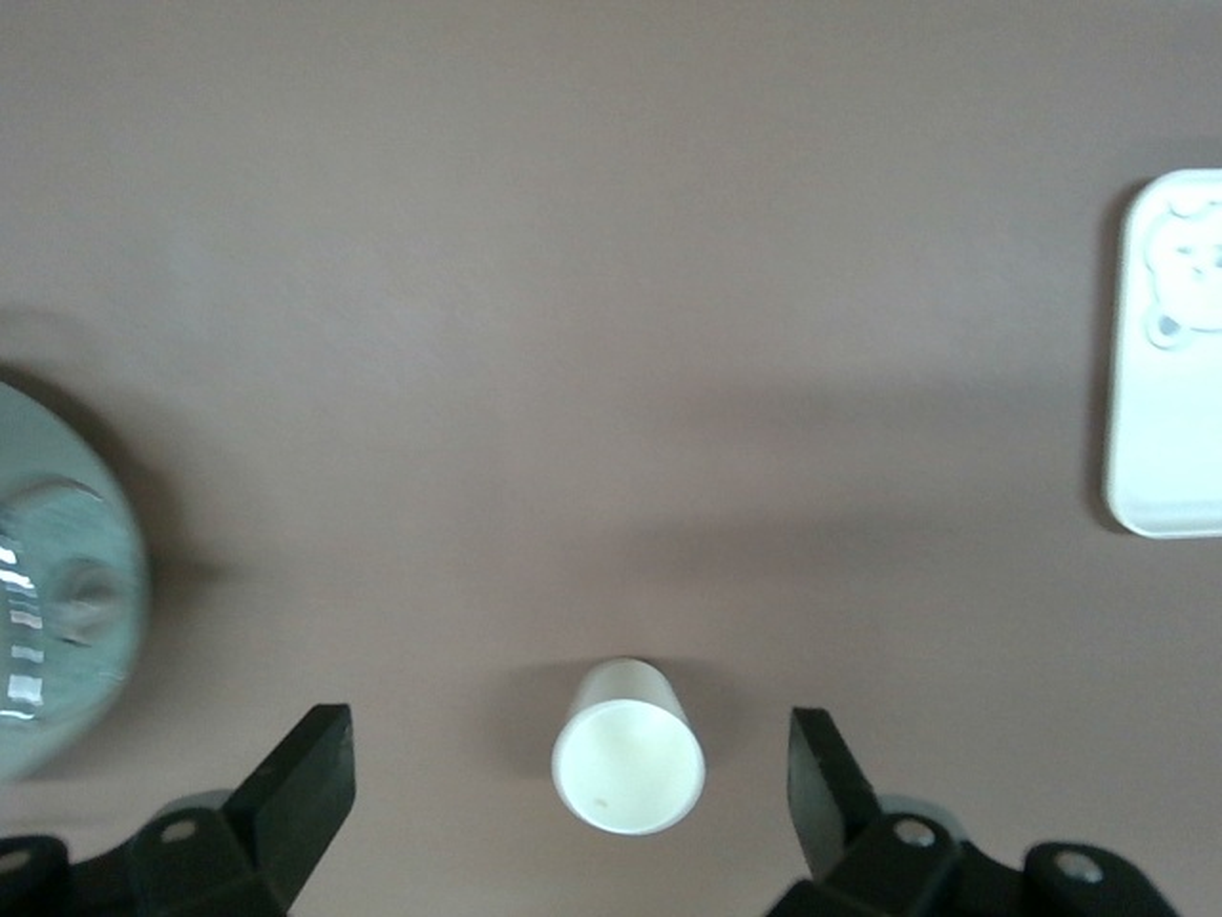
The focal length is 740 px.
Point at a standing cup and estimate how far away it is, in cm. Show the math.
Position in the image: (629, 747)
Opposite edges: (554, 785), (685, 719)
Apparent span = √((685 − 554)² + (785 − 719)²) = 147 px
Actual span ≈ 8.0 cm
Depth = focal length × actual span / apparent span = 740 × 8.0 / 147 = 40.3 cm
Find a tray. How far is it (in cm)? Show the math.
Position in the image: (1169, 352)
Opposite edges: (1161, 176), (1161, 537)
Apparent span = 537 − 176 = 361 px
Actual span ≈ 22.1 cm
Depth = focal length × actual span / apparent span = 740 × 22.1 / 361 = 45.3 cm
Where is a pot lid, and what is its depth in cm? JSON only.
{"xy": [58, 595], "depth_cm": 35.4}
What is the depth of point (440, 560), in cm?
45.9
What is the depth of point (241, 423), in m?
0.442
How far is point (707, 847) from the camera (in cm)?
49.3
